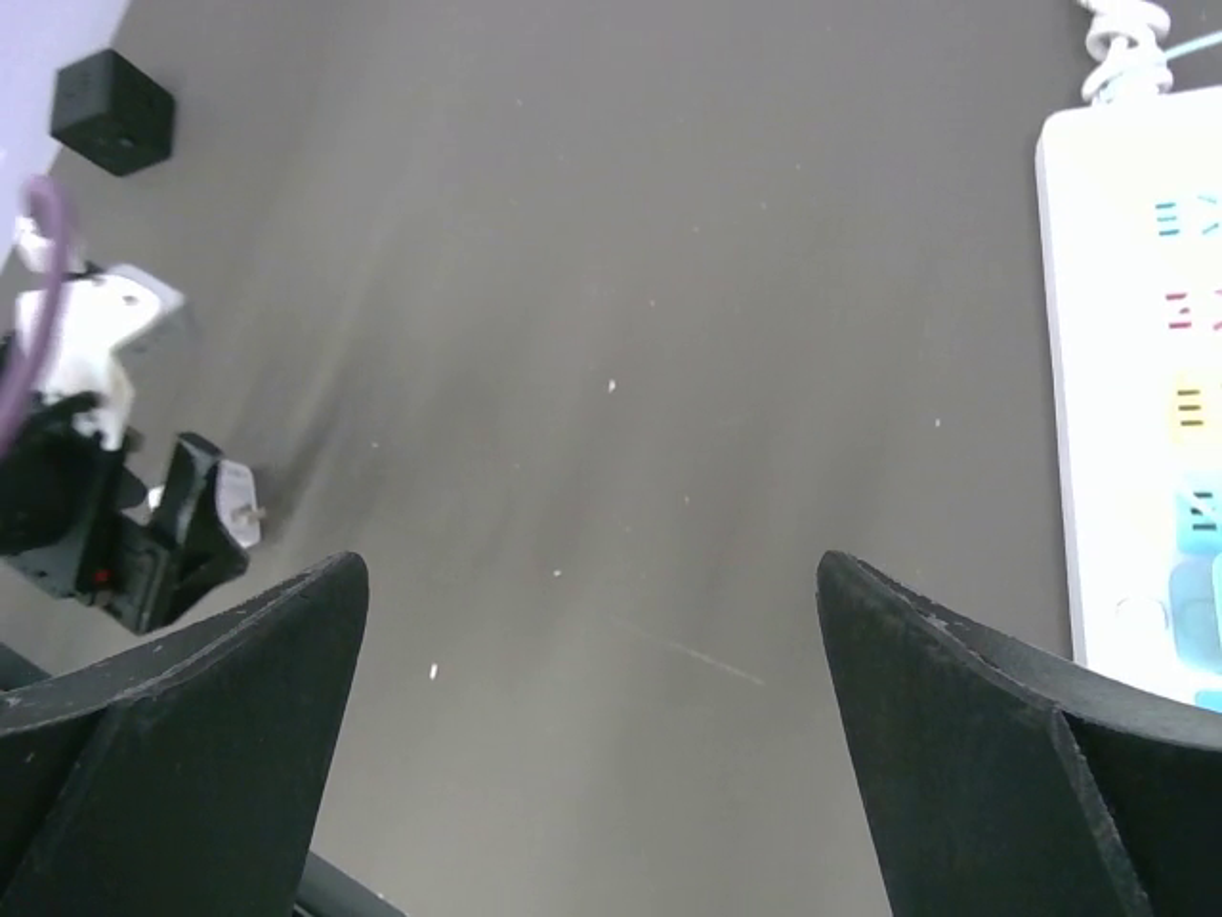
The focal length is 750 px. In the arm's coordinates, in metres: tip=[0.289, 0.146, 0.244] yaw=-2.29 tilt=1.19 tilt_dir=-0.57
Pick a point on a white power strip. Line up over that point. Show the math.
White power strip: at (1131, 172)
Spot straight below the gripper: (758, 639)
Gap right in the image ≈ 0.178 m
Gap up in the image ≈ 0.193 m
Image right, in the arm's axes = (cos(yaw), sin(yaw)) = (cos(-2.29), sin(-2.29)) = (-0.659, -0.752)
Image up, in the arm's axes = (-sin(yaw), cos(yaw)) = (0.752, -0.659)
Move = gap right · image right + gap up · image up = 0.178 · (-0.659, -0.752) + 0.193 · (0.752, -0.659) = (0.028, -0.261) m
New position = tip + move = (0.289, 0.146) + (0.028, -0.261) = (0.317, -0.115) m
Distance to move = √(0.028² + (-0.261)²) = 0.262 m
Lined up already (within 0.02 m)? 0.262 ≥ 0.02, so no
